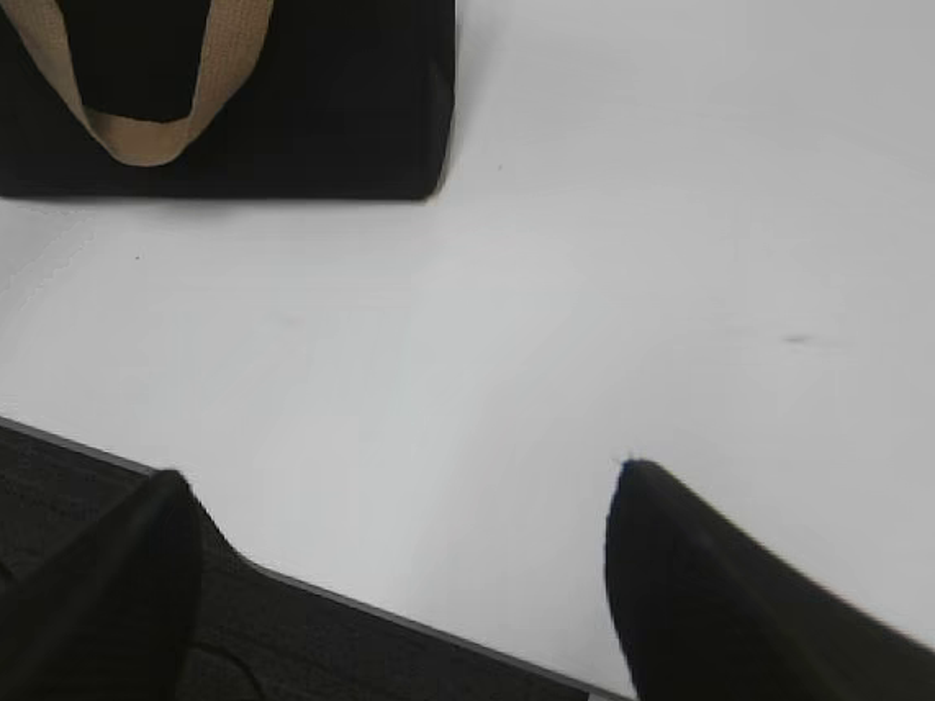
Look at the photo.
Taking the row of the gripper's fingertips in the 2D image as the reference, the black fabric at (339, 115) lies above it.
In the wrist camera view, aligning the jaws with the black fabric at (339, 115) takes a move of 27 millimetres to the left and 21 millimetres up.
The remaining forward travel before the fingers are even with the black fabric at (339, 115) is 306 millimetres.
